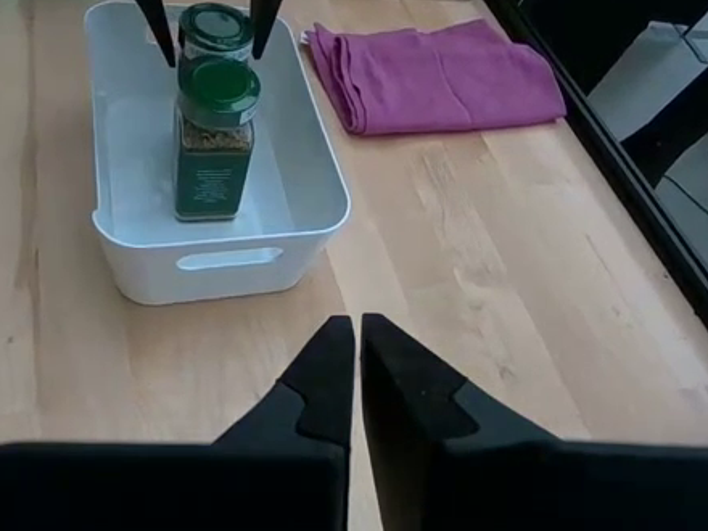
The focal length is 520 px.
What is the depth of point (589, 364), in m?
0.374
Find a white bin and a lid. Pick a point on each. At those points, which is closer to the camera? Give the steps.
White bin: pixel (280, 216), depth ≈ 37.6 cm
Lid: pixel (216, 26), depth ≈ 28.8 cm
Depths: 28.8 < 37.6
Closer to the camera: lid
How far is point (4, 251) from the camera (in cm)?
32.0
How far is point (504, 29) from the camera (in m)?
0.590
